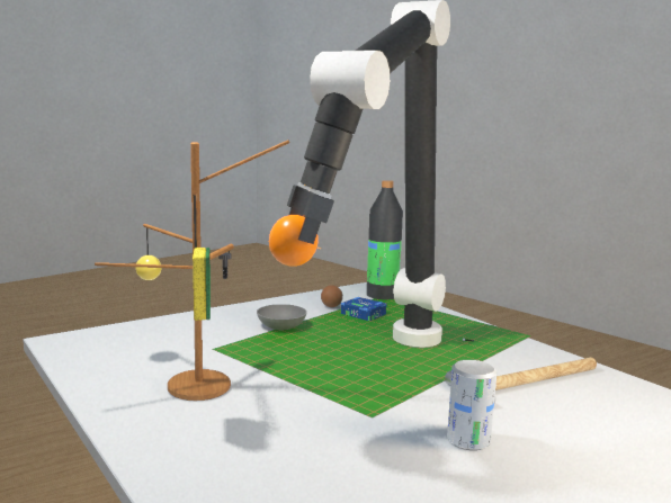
Q: Which of the ball located at <331, 296> and the sponge located at <202, 284> is at the front, depth-wise?
A: the sponge
Q: For this photo, is pixel <432, 384> or the box located at <364, 308> closer to the camera?
A: pixel <432, 384>
Q: hey which is further back, pixel <412, 142> or the can located at <471, 404>
A: pixel <412, 142>
Q: What is the Euclidean distance between the box located at <364, 308> and the can located at <471, 404>? Round it. Write numbers in words.
A: sixty-two centimetres
